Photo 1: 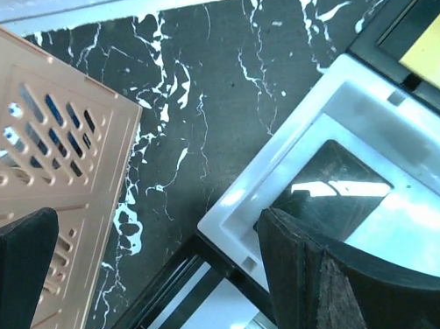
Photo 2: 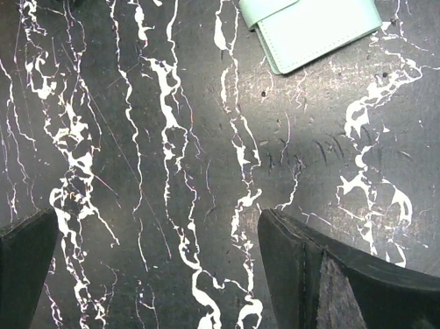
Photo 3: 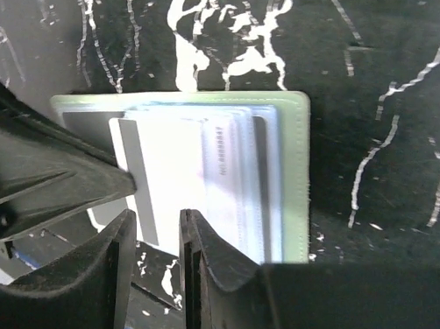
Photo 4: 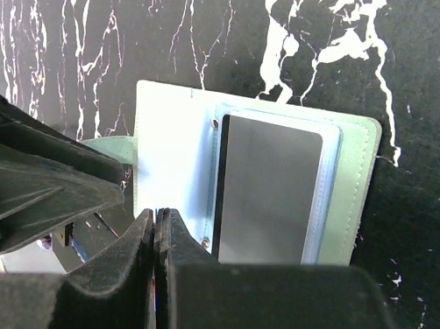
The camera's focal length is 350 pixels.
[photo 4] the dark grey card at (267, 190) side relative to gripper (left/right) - right
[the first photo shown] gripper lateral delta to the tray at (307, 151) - 0.105 meters right
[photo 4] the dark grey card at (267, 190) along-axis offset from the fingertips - 0.012 meters
